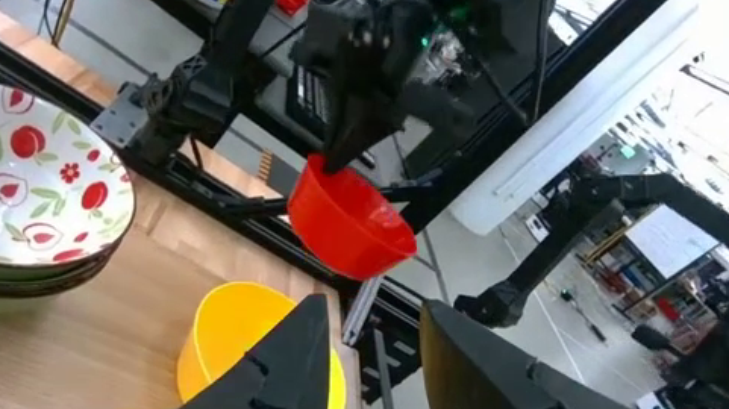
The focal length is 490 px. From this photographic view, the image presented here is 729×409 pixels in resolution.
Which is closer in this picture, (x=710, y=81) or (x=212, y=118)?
(x=212, y=118)

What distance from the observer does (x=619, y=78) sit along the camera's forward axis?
3.95 meters

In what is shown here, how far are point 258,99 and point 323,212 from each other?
70.9 cm

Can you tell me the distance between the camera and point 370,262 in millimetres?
400

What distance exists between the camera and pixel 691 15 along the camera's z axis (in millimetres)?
3679

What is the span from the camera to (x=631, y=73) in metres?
3.92

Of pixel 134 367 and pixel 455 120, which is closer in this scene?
pixel 134 367

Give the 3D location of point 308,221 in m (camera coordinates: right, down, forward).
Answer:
(-0.046, 0.014, 0.399)

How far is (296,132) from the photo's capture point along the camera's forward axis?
107.3 centimetres

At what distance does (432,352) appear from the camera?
0.302 feet

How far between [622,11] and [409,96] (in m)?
0.36

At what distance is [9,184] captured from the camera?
0.873 feet

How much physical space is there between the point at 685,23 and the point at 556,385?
4484mm

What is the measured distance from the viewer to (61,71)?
70.8 cm

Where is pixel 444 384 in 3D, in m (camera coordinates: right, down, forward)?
(0.014, 0.032, 0.086)

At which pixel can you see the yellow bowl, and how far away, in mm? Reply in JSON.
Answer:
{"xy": [231, 324], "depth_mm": 346}

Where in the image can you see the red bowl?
[350,218]

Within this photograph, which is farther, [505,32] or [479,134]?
[479,134]

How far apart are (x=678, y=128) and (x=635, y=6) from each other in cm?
415.8
